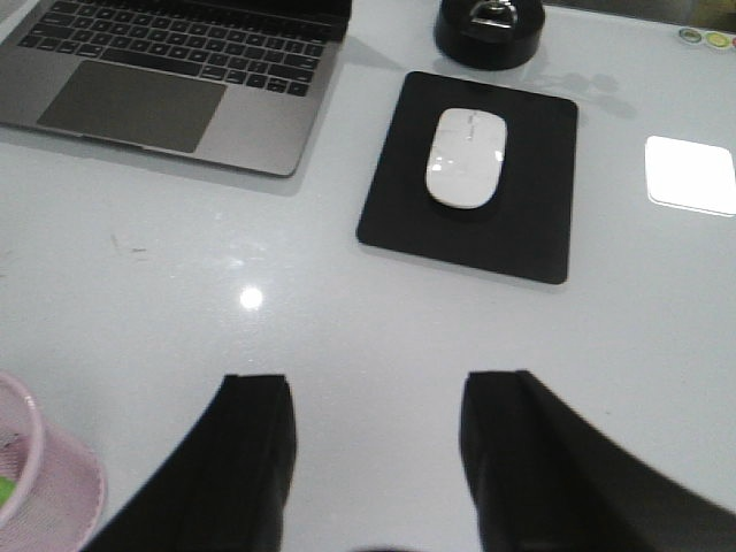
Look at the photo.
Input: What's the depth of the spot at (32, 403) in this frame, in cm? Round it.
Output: 25 cm
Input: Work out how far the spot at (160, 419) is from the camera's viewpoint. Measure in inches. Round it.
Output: 14 in
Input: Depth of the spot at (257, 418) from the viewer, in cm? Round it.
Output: 10 cm
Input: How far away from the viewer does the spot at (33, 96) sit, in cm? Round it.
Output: 49 cm
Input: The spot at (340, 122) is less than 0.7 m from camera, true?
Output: yes
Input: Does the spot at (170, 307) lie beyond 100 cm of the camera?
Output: no
